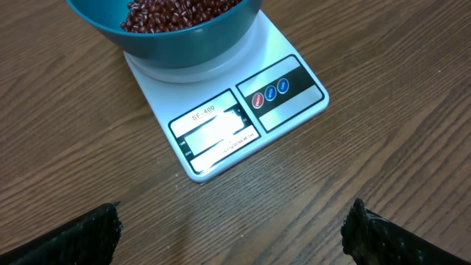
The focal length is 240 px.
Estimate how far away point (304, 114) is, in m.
0.224
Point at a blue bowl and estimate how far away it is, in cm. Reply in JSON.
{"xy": [182, 48], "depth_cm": 17.1}
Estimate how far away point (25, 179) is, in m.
0.231
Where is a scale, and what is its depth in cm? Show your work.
Location: (229, 102)
Endpoints: (158, 120), (291, 45)
Size in the image = √((291 − 158)² + (120 − 45)²) = 153 px
Actual size ≈ 15.0 cm
Distance from the camera = focal length × actual size / size in the image = 240 × 15.0 / 153 = 23.5 cm
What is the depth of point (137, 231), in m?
0.209
